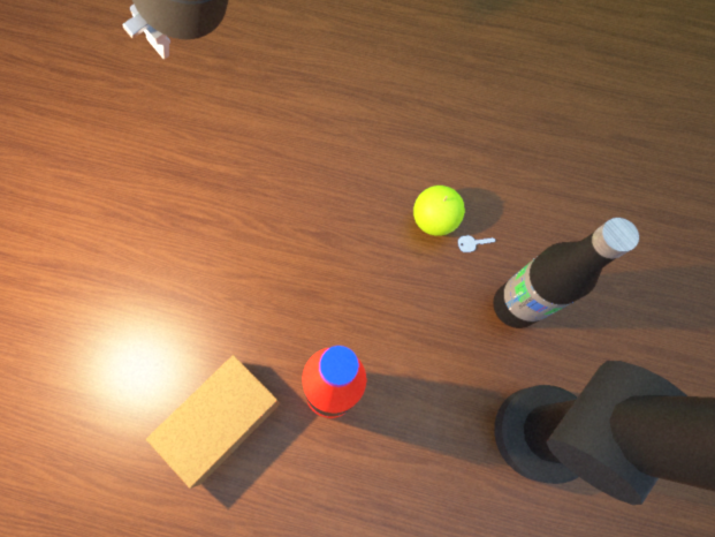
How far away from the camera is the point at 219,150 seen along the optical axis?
2.316ft

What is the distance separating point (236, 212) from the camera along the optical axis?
0.679 metres

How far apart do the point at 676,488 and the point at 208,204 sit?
65.9 cm

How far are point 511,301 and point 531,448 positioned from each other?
0.538ft

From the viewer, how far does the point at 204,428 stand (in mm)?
537

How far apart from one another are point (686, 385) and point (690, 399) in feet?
1.054

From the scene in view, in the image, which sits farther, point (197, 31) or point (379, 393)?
point (379, 393)

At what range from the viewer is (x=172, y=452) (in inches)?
20.74

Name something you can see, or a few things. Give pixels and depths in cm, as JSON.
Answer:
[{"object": "key", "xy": [471, 243], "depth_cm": 68.6}, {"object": "bottle", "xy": [337, 375], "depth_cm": 39.3}, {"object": "box", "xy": [213, 422], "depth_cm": 54.0}]

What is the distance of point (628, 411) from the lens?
416mm

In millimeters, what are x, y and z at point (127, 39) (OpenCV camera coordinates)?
(-334, -330, 752)

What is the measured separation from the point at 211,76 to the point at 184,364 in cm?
40.9

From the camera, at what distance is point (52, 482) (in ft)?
1.824

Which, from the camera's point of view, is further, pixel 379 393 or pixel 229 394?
pixel 379 393

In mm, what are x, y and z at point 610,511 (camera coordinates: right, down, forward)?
(287, 276, 597)

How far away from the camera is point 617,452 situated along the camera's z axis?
1.357 ft

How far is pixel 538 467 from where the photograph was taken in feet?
1.877

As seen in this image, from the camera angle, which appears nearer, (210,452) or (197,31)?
(197,31)
